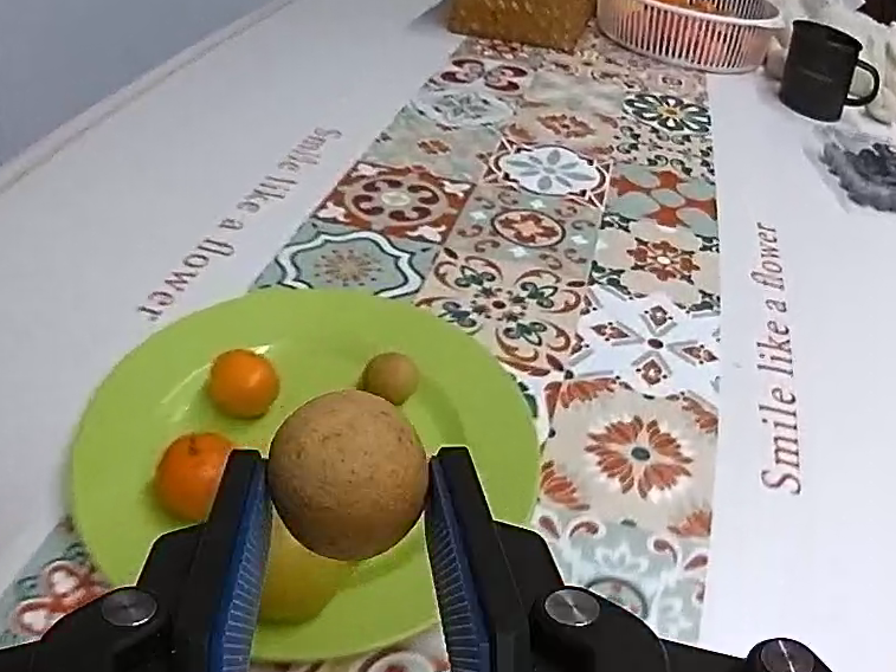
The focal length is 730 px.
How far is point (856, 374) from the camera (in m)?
0.38
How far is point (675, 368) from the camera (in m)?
0.39
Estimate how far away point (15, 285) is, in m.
0.46
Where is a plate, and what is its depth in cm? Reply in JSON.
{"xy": [479, 417], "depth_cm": 34.6}
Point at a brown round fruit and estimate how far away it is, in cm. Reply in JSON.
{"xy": [345, 473], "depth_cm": 10.6}
